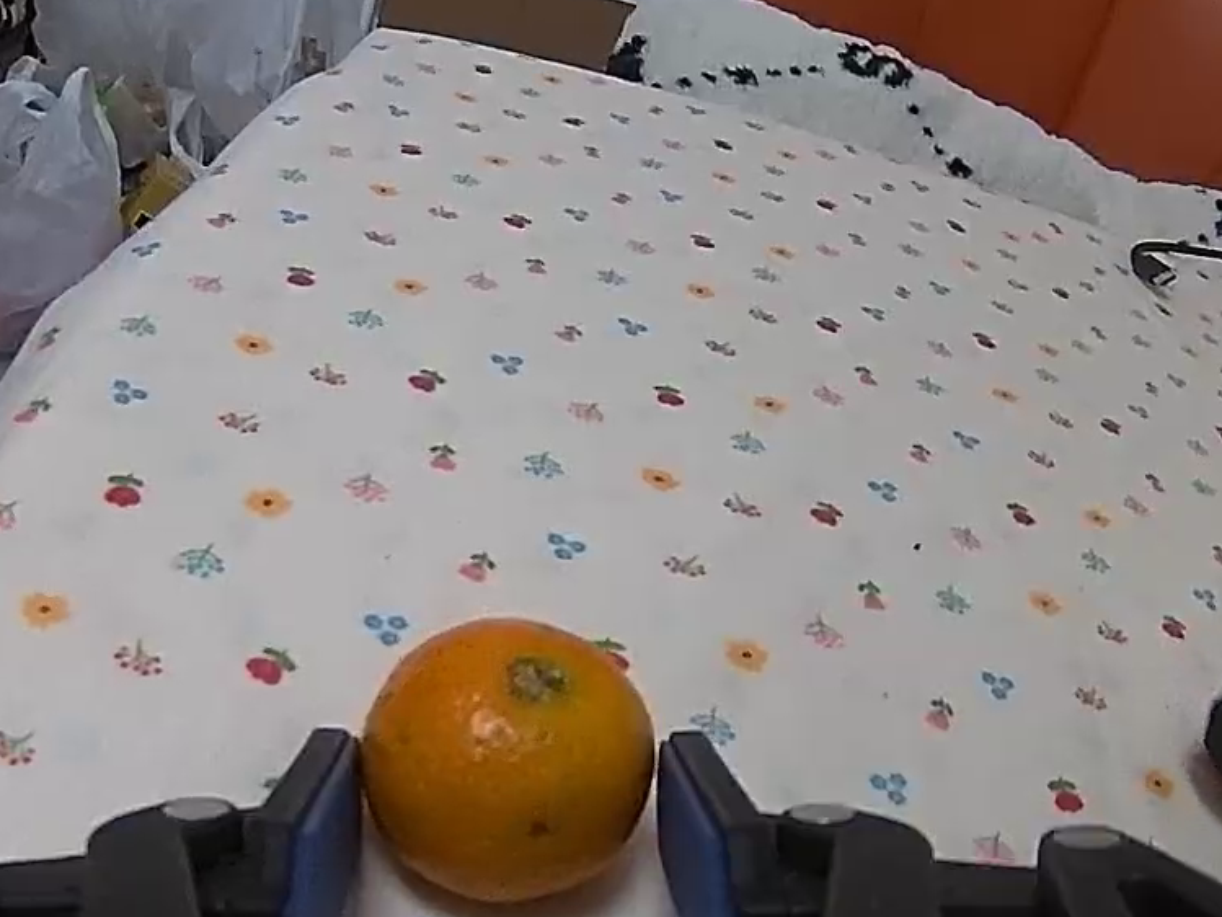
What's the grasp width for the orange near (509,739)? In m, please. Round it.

0.04m

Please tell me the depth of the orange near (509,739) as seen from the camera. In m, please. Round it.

0.14m

